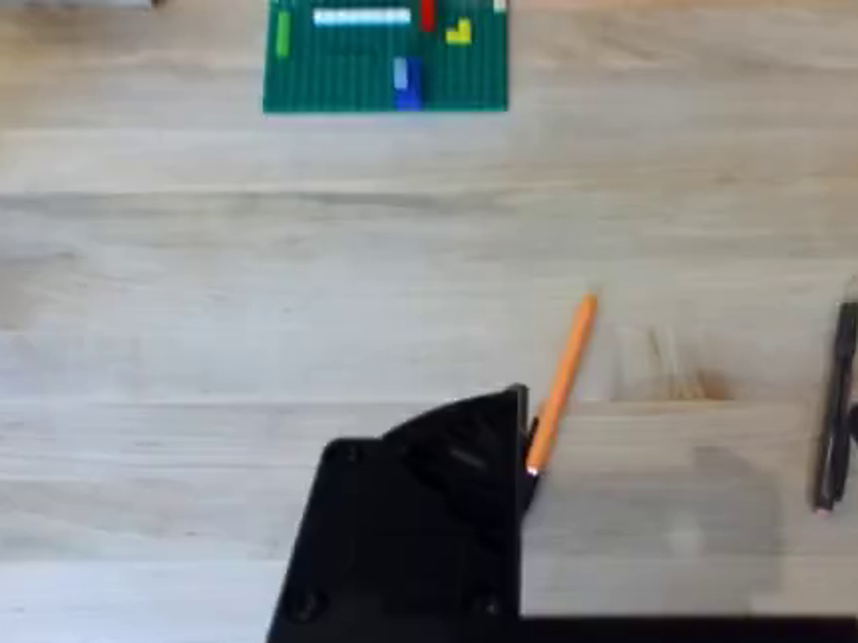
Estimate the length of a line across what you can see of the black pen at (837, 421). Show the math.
Real size ≈ 14.2 cm
Edges: (826, 513), (853, 292)
Size in the image = √((853 - 826)² + (513 - 292)²) = 223 px
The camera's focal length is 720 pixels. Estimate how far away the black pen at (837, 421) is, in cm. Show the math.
Distance = focal length · real size / size in the image = 720 · 14.2 / 223 = 45.8 cm
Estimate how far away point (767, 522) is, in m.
0.42
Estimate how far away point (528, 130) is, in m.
0.49
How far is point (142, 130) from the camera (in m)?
0.49
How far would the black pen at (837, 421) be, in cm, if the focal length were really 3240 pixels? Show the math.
Distance = focal length · real size / size in the image = 3240 · 14.2 / 223 = 206.3 cm
